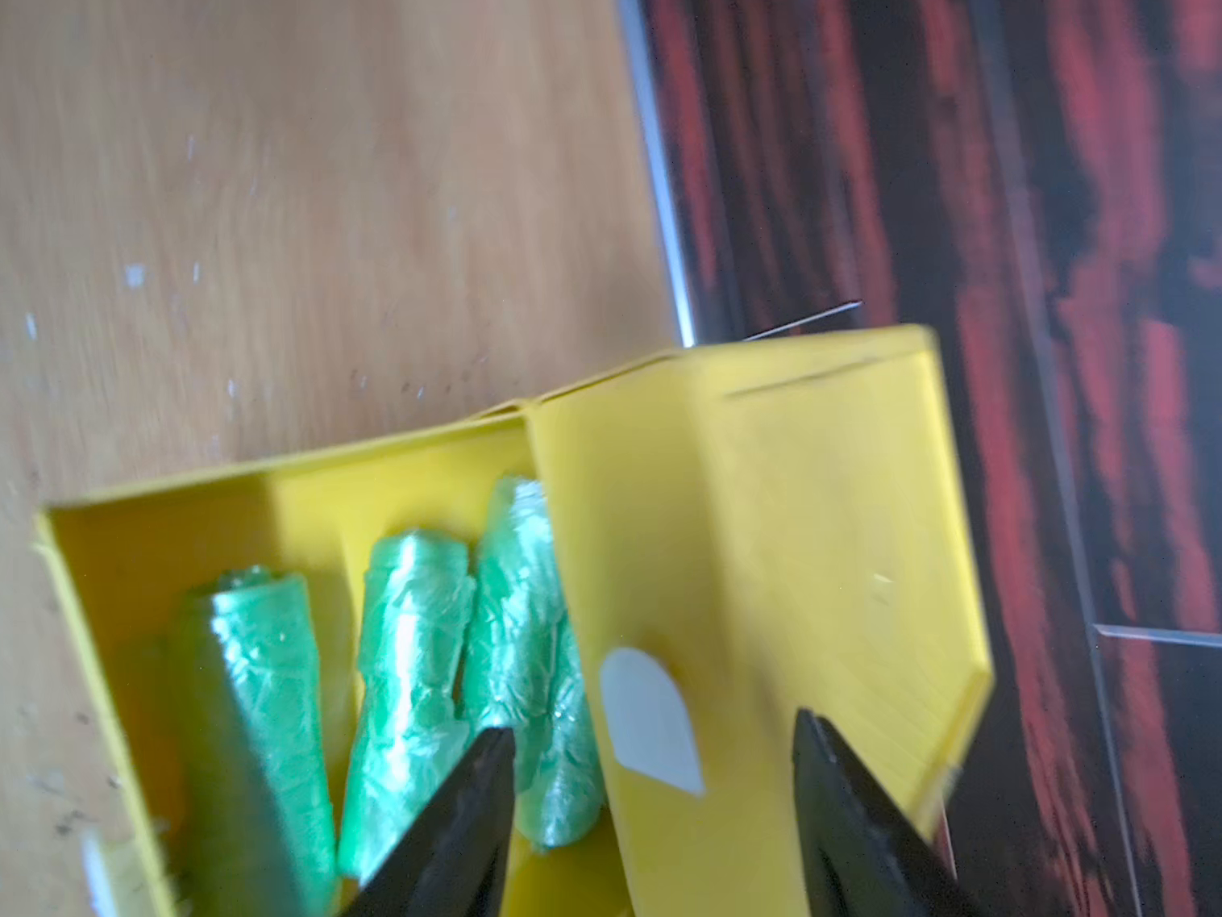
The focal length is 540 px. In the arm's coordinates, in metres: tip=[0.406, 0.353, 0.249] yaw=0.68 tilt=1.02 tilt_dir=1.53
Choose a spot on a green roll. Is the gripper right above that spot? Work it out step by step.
Green roll: at (242, 636)
Spot straight below the gripper: (338, 657)
Offset right in the picture ~ -0.035 m
Offset up in the picture ~ 0.010 m
Picture right, in the arm's axes = (cos(yaw), sin(yaw)) = (cos(0.68), sin(0.68)) = (0.778, 0.629)
Picture up, in the arm's axes = (-sin(yaw), cos(yaw)) = (-0.629, 0.778)
Move = offset right * picture right + offset up * picture up = -0.035 * (0.778, 0.629) + 0.010 * (-0.629, 0.778) = (-0.034, -0.014) m
New position = tip + move = (0.406, 0.353) + (-0.034, -0.014) = (0.372, 0.339) m
Distance to move = sqrt((-0.034)**2 + (-0.014)**2) = 0.037 m
Lined up (within 0.02 m)? 0.037 >= 0.02, so no
